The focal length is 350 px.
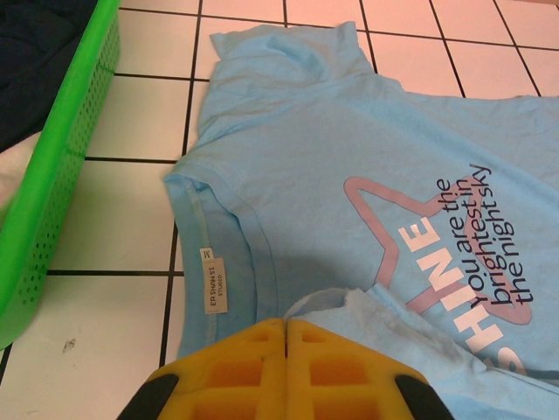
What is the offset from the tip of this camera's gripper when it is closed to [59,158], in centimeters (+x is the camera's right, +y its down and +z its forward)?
(-12.4, -6.4, 9.8)

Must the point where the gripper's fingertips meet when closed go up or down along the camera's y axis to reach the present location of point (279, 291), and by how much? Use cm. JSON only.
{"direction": "down", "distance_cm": 2.6}

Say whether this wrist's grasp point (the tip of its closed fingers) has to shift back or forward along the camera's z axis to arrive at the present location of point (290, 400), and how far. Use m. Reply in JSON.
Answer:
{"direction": "back", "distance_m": 0.037}

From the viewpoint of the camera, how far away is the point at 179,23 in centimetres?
38.1

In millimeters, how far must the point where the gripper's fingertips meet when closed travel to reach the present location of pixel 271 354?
22

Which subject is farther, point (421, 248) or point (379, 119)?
point (379, 119)

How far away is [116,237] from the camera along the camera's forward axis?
0.267 metres

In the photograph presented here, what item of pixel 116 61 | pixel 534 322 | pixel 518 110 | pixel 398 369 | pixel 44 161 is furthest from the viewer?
pixel 518 110

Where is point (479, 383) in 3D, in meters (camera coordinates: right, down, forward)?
(0.131, 0.111, 0.222)

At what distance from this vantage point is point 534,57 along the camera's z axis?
43.2 cm

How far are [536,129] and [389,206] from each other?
21.4cm

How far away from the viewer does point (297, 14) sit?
1.354 feet

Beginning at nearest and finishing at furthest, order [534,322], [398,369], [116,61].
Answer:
[398,369]
[534,322]
[116,61]

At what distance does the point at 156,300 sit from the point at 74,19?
234 millimetres

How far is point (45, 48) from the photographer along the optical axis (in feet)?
0.856

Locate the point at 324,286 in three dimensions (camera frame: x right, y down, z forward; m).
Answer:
(0.036, 0.058, 0.269)

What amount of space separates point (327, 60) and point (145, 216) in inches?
10.16

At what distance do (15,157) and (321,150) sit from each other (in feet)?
0.772

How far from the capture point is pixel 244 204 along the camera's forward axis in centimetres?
29.1

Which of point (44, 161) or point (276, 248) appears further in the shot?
point (276, 248)

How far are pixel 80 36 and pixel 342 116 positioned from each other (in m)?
0.236

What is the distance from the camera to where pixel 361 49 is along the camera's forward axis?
1.304ft

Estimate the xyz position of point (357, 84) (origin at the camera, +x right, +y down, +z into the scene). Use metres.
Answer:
(0.086, -0.137, 0.371)

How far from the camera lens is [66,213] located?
0.270 metres

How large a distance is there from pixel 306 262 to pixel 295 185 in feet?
0.236

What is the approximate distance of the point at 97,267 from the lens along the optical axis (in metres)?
0.256

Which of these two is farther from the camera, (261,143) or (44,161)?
(261,143)
